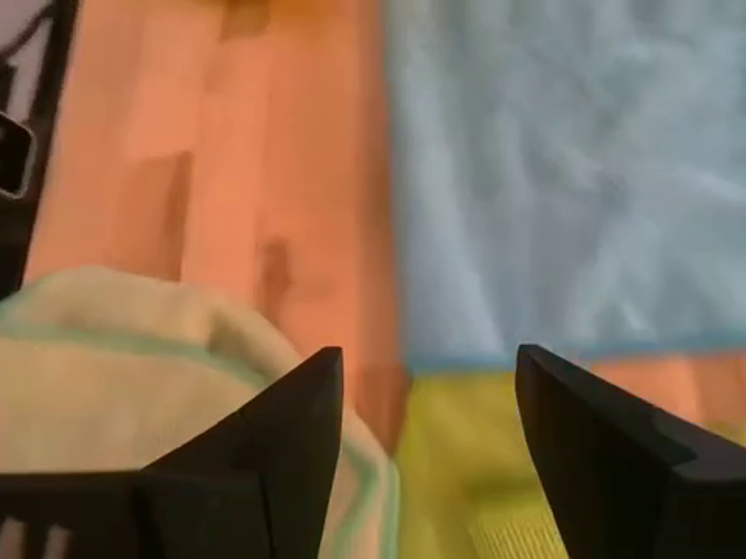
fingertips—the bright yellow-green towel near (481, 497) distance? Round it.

10 cm.

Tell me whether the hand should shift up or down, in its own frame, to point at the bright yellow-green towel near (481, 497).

Down.

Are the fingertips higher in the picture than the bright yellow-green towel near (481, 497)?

Yes.

